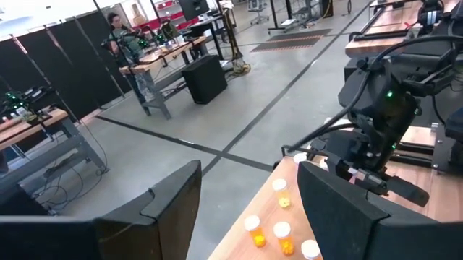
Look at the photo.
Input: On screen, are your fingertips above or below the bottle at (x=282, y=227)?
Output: Above.
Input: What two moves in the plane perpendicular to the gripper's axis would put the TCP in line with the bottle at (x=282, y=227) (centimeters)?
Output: Right 6.9 centimeters, then down 22.0 centimeters.
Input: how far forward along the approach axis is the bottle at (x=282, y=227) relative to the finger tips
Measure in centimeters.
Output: 20.7 centimeters.
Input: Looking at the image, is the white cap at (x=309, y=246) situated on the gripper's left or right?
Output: Right.
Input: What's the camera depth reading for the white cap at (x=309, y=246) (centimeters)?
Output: 34.1 centimeters.
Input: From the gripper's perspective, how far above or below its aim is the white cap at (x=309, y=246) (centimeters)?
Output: Down 21.9 centimeters.
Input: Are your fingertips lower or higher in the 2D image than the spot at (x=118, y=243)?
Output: Higher.
